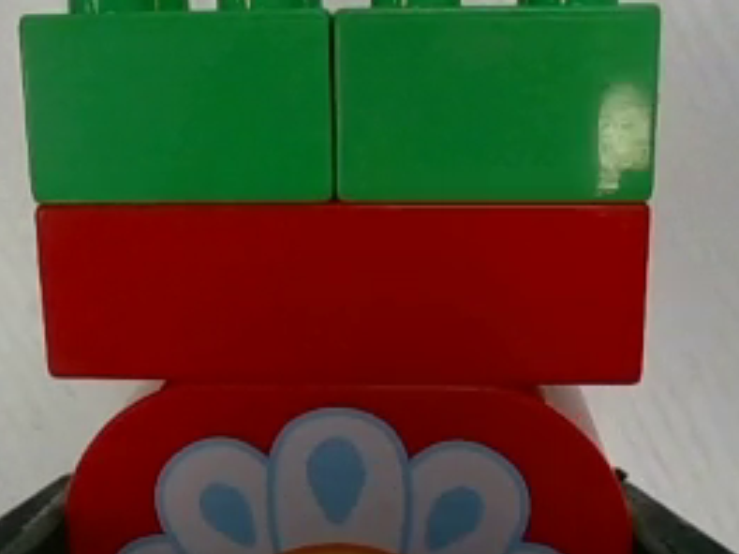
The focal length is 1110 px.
As for the point at [661, 414] and the point at [307, 136], the farther away is the point at [661, 414].
From the point at [71, 420] to the point at [375, 237] it is 0.117 meters.
As for the point at [71, 420] and the point at [212, 206], the farther away is the point at [71, 420].
Seen from the camera, the point at [226, 240] lies at a depth of 0.114 meters.
